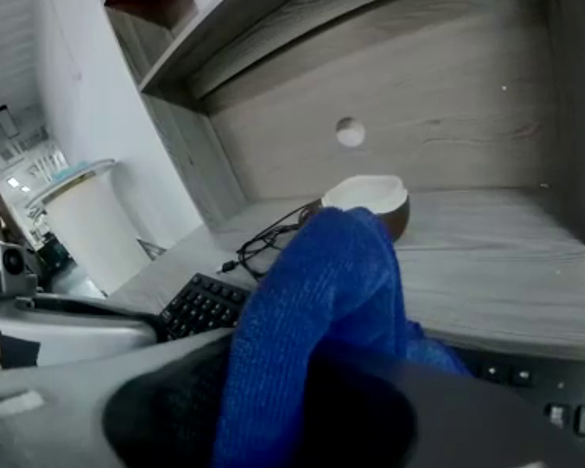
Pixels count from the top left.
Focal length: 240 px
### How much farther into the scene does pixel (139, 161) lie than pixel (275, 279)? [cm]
90.1

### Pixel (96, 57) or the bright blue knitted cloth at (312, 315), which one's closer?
bright blue knitted cloth at (312, 315)

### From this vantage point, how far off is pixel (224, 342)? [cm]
8.4

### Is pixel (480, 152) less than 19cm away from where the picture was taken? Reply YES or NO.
NO.

